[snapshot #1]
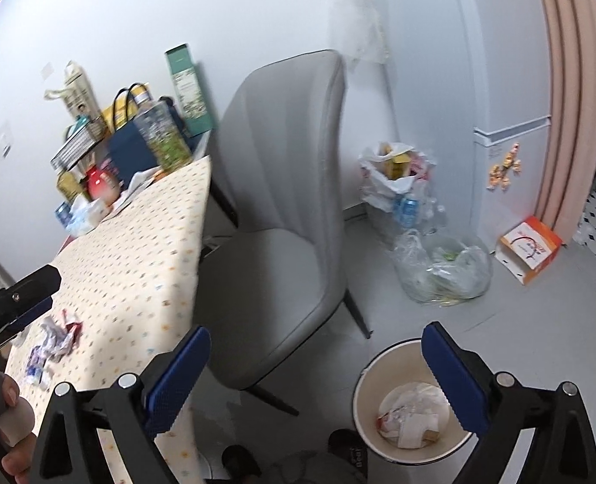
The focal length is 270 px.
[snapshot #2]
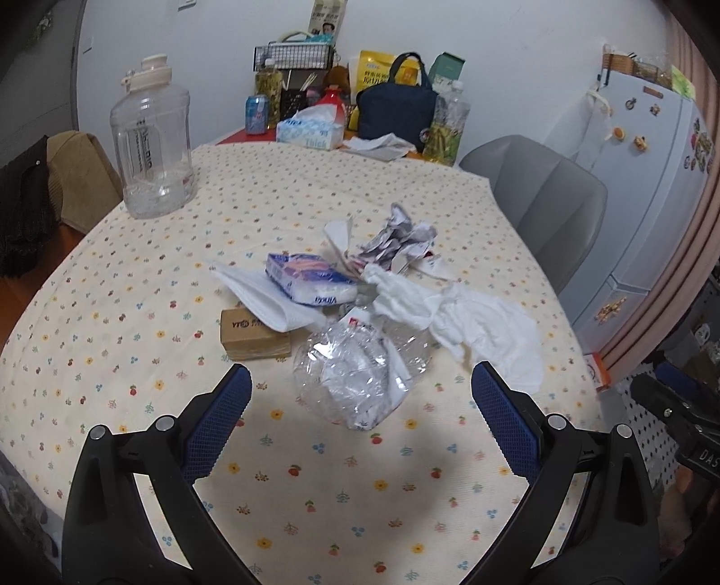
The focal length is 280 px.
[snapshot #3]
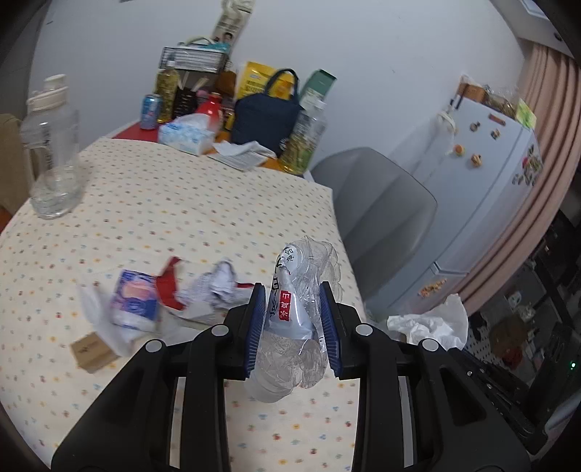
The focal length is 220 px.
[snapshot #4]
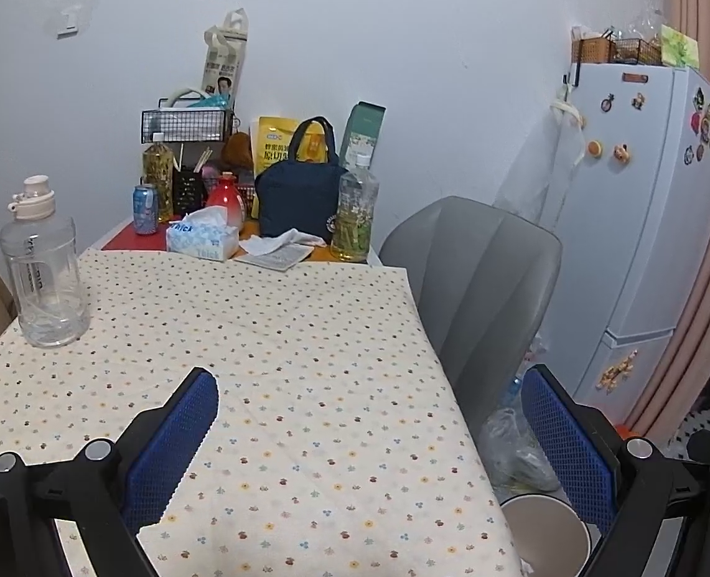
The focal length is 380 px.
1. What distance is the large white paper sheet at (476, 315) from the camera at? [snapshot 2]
I'd estimate 248 millimeters.
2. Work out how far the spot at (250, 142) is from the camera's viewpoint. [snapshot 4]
I'd say 1056 millimeters.
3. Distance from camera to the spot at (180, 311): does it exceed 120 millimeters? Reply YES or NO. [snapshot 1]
YES
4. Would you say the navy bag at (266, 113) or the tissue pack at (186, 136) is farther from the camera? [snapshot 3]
The navy bag lies farther out.
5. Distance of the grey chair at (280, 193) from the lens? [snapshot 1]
It's about 720 millimeters away.
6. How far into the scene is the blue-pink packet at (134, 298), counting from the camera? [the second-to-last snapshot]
The camera is 194 millimeters from the blue-pink packet at (134, 298).
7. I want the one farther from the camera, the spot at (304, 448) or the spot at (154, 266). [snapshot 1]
the spot at (304, 448)
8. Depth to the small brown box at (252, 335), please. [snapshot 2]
I'd estimate 165 millimeters.
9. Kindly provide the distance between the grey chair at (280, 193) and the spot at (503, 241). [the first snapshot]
Close to 890 millimeters.
